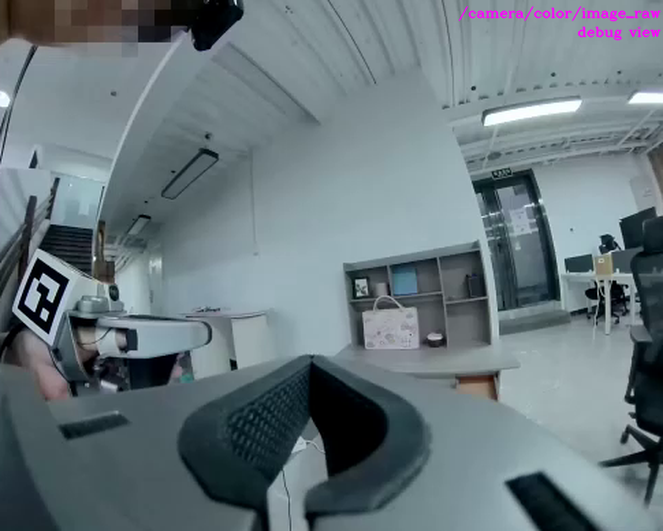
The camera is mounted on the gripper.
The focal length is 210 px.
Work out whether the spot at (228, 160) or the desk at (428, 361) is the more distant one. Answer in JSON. {"estimate": "spot at (228, 160)"}
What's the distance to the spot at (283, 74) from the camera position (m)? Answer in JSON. {"estimate_m": 1.23}
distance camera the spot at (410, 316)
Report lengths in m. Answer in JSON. {"estimate_m": 1.23}
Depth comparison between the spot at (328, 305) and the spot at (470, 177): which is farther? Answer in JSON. {"estimate": "spot at (470, 177)"}
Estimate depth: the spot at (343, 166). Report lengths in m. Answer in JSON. {"estimate_m": 1.60}
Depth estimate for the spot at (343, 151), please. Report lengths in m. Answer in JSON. {"estimate_m": 1.60}
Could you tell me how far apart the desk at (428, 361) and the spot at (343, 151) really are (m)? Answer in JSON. {"estimate_m": 1.65}
